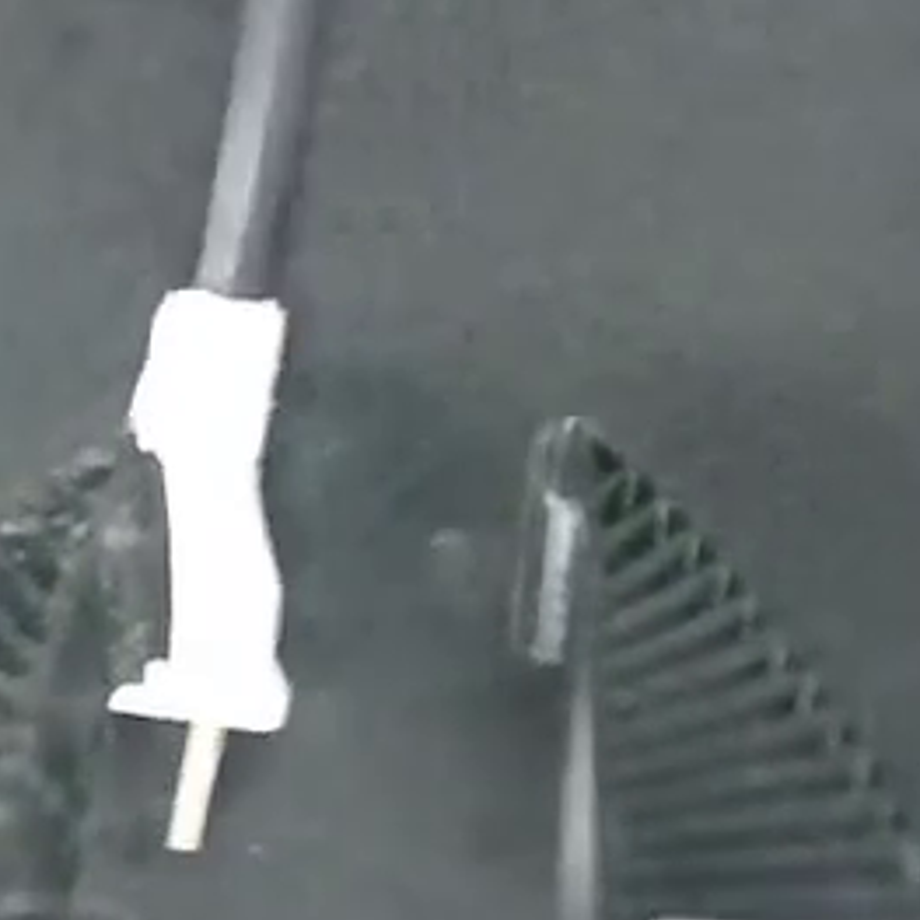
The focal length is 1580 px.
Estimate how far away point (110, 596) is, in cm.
11.5
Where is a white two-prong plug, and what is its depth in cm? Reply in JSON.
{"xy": [215, 348], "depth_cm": 15.1}
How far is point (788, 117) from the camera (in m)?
0.15
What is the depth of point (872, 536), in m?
0.16
